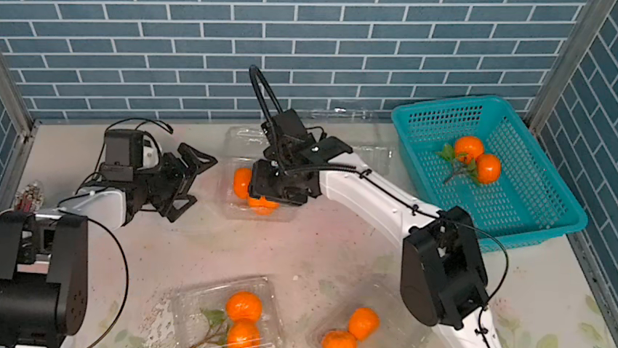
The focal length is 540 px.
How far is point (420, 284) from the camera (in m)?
0.627
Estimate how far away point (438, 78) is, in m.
1.184
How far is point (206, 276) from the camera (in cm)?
98.9
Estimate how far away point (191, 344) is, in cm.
89.9
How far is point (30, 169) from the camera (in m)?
1.153
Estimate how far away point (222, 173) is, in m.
1.117
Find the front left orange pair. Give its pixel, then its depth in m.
(236, 327), 0.866 m
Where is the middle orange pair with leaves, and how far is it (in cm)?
(467, 149), 112.9 cm
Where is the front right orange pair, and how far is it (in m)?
(340, 345), 0.853 m
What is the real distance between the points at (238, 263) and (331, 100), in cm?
45.2
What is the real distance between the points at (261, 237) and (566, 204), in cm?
56.9
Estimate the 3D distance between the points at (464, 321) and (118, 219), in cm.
47.2
